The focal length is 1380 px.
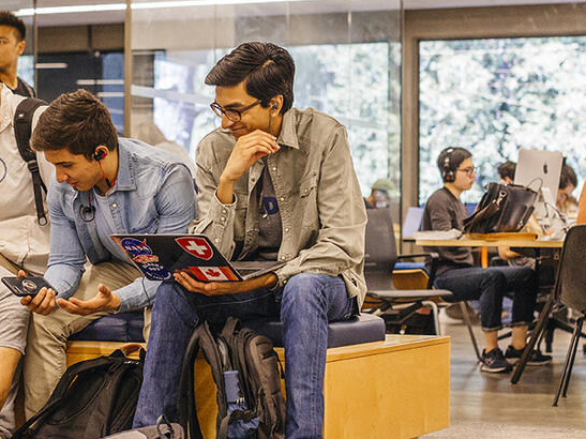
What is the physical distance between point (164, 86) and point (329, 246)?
5590 mm

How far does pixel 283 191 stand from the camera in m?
4.15

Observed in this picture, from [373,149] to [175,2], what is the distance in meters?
3.57

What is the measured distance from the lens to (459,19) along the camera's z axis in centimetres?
1613

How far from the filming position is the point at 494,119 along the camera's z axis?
16.8 m

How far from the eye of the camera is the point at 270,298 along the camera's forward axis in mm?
4097

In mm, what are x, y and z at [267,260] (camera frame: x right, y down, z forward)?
(-78, 124, 4175)

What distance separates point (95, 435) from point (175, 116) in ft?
19.2

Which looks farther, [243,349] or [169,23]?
[169,23]

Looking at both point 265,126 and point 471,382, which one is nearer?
point 265,126

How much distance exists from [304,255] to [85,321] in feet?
2.57

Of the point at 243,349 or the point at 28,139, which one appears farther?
the point at 28,139

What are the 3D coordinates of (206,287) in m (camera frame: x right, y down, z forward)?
(-0.24, 0.19, 3.86)

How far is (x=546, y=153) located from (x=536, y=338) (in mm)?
2270

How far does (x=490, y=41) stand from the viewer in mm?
16435

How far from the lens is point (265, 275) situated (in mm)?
3946

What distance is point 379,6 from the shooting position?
12.5 meters

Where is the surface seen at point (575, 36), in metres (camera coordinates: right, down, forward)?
(3.27, -2.12, 16.06)

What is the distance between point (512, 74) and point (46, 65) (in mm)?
6088

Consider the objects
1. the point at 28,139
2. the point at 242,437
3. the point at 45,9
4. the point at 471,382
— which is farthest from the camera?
the point at 45,9

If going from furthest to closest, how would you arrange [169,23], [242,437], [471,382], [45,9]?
1. [45,9]
2. [169,23]
3. [471,382]
4. [242,437]

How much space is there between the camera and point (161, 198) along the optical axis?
420 cm

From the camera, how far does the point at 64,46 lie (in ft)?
58.5
